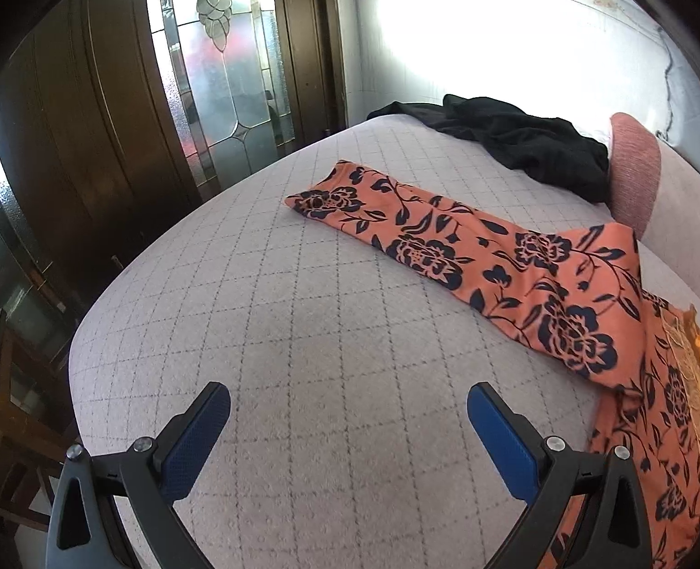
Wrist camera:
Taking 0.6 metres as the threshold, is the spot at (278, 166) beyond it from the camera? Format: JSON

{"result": false}

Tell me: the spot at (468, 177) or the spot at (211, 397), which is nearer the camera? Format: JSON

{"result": "spot at (211, 397)"}

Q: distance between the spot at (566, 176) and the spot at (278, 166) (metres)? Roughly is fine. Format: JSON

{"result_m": 0.46}

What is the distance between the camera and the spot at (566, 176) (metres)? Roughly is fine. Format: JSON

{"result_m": 0.32}

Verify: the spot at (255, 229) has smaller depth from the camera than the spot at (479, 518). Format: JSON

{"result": false}

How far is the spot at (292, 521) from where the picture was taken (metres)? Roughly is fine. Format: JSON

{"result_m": 0.11}

